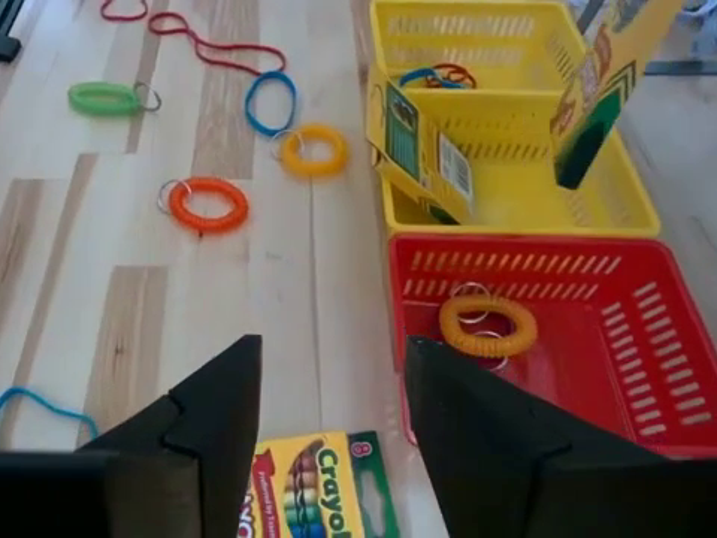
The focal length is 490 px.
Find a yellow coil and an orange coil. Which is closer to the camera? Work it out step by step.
Yellow coil: at (481, 345), depth ≈ 25.5 cm
Orange coil: at (208, 224), depth ≈ 32.8 cm
Compare the depths: 25.5 < 32.8
Closer to the camera: yellow coil
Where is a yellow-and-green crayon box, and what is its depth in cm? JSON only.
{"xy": [311, 468], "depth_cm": 24.6}
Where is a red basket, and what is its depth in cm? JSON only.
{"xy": [620, 363], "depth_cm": 27.7}
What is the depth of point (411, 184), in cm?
28.3
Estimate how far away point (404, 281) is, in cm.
29.0
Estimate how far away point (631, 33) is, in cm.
21.4
